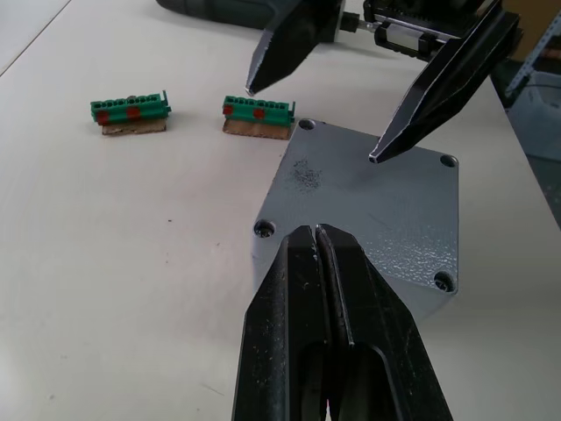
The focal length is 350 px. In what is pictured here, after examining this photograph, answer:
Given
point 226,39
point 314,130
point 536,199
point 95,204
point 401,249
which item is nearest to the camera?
point 401,249

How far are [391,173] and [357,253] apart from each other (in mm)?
80

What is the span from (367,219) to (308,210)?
0.075 feet

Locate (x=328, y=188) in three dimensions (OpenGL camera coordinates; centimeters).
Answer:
(1.9, 0.9, -13.9)

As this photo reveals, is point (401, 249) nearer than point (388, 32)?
Yes

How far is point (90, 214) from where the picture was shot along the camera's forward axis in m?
0.19

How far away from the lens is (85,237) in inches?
7.04

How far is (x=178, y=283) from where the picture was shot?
168mm

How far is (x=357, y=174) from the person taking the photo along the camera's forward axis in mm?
144

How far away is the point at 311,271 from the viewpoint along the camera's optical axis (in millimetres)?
70

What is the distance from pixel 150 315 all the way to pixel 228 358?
41 millimetres

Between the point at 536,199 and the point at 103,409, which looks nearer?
the point at 103,409

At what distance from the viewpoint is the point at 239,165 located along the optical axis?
0.22 metres

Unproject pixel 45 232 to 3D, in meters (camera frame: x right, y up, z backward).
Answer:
(-0.124, -0.012, -0.179)

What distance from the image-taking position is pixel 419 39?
15.3 centimetres

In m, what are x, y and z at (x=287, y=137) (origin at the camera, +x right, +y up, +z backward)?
(0.004, 0.050, -0.237)

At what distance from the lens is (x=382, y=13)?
0.16 metres

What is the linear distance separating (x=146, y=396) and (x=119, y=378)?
1.4 centimetres

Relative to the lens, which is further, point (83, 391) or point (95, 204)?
point (95, 204)

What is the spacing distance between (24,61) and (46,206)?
0.15 m

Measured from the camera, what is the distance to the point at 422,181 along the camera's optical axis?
0.14 metres

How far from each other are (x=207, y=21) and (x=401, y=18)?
22.5cm

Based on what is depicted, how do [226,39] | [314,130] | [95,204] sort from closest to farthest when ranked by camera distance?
1. [314,130]
2. [95,204]
3. [226,39]
